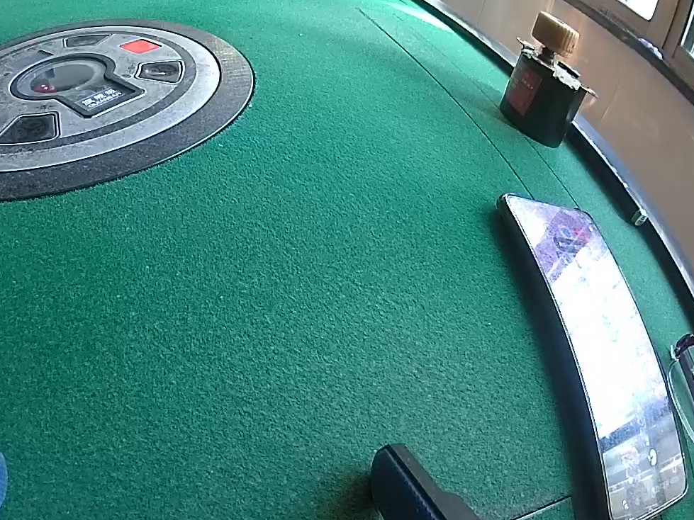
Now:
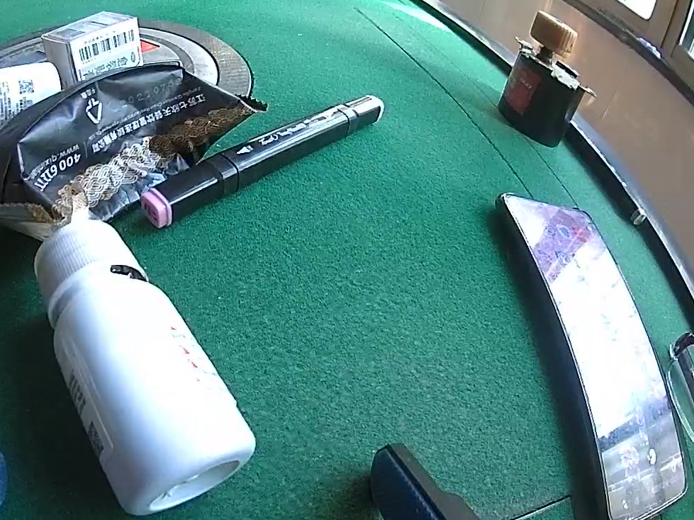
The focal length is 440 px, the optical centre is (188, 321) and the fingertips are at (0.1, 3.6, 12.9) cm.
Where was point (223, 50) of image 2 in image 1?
[225, 50]
